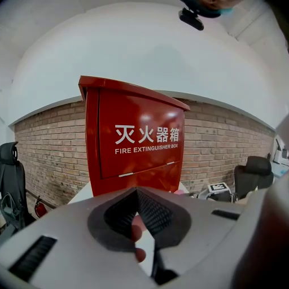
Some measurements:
What distance is the red metal fire extinguisher box at 136,141 from the camera at? Give it in inches. A rough figure will do. Spell it out.
Answer:
eight inches
What distance is point 97,114 from the camera at? Give it in inches. A rough figure will do. Spell it out.
Answer:
six inches
What distance is point 105,188 from the camera at? Give it in inches. A rough figure will do. Spell it out.
Answer:
seven inches
What distance is point 76,106 from the camera at? Give it in inches. A rough figure will do. Spell it out.
Answer:
twenty-three inches
